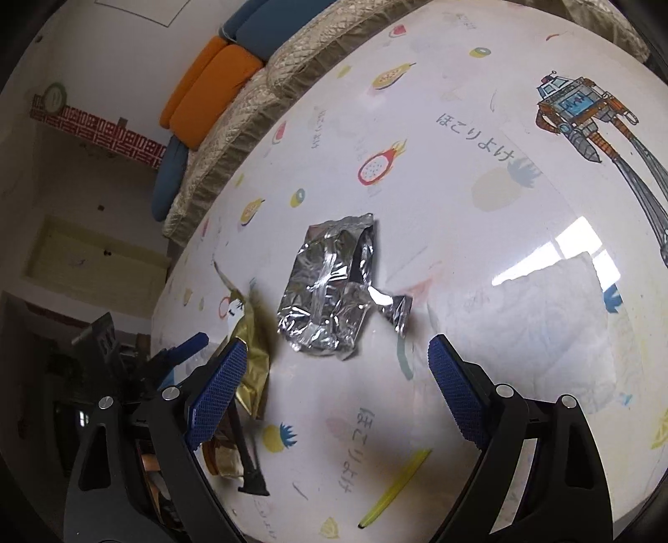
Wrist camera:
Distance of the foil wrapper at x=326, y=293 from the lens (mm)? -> 198 mm
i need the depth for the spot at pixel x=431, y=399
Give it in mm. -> 140 mm
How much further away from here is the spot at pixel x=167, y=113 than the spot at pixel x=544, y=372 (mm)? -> 1107 mm
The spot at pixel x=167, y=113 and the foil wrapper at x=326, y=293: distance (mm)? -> 1889 mm
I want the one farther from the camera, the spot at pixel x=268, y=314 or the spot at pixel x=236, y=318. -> The spot at pixel x=268, y=314
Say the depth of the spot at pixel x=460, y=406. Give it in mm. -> 78 mm
